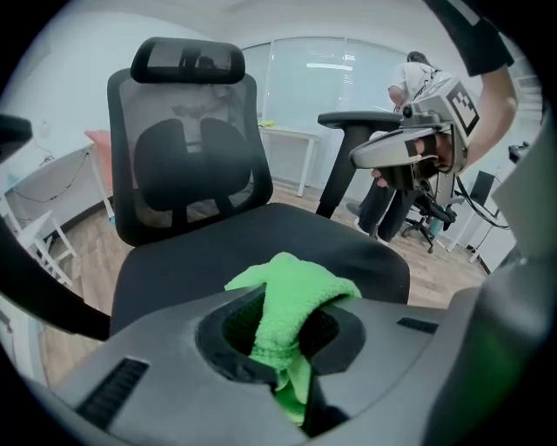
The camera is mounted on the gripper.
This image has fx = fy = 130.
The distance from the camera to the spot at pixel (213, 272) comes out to 8.2 inches.
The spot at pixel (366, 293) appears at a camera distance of 6.9 inches.
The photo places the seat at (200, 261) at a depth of 8.8 inches.
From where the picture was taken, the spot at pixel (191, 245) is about 10.4 inches away.
